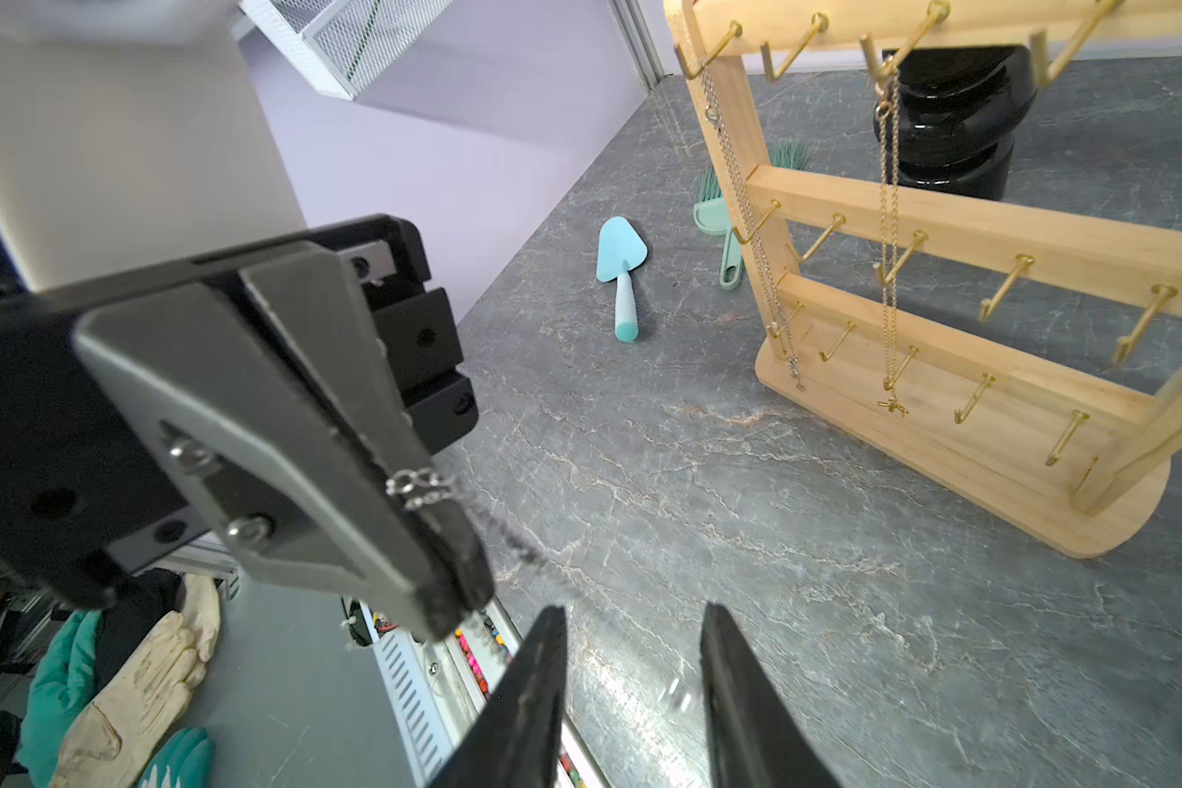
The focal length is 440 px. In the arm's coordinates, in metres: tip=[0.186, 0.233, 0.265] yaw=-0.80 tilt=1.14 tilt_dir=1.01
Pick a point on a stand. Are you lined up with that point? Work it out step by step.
Stand: pixel (984, 477)
Going straight down, the gripper lands at: (810, 692)
Gap right in the image ~ 0.132 m
Gap up in the image ~ 0.107 m
Image right, in the arm's axes = (cos(yaw), sin(yaw)) = (cos(-0.80), sin(-0.80)) = (0.697, -0.717)
Image up, in the arm's axes = (-sin(yaw), cos(yaw)) = (0.717, 0.697)
Move = gap right * image right + gap up * image up = 0.132 * (0.697, -0.717) + 0.107 * (0.717, 0.697) = (0.169, -0.020) m
New position = tip + move = (0.186, 0.233) + (0.169, -0.020) = (0.355, 0.213) m
Length of the move = sqrt(0.169**2 + (-0.020)**2) = 0.170 m
Lined up (within 0.02 m)? 0.170 >= 0.02, so no
